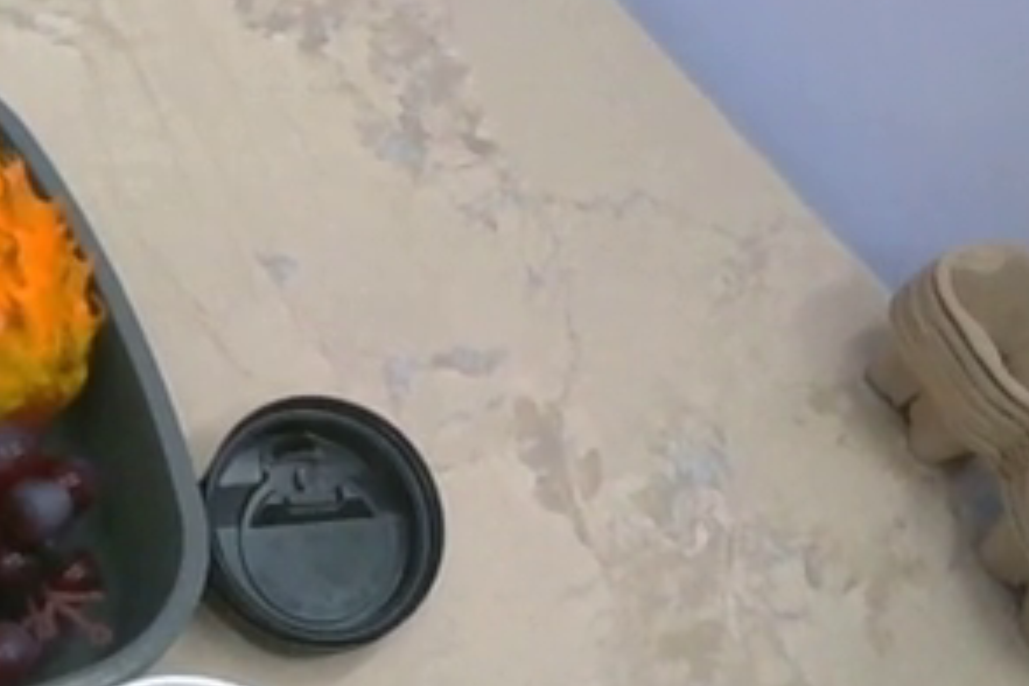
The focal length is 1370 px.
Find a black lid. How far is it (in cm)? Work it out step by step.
Position in the image: (320, 523)
Opposite edges: (322, 397), (322, 652)
Span in pixels = 652 - 397 = 255 px
Real span: about 9.7 cm
Distance from the camera = focal length * real span / span in pixels = 1370 * 9.7 / 255 = 52.1 cm
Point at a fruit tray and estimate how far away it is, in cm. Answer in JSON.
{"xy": [145, 474], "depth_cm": 45.3}
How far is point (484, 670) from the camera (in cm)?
53.3
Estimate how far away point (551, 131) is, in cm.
71.9
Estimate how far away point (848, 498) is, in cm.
67.3
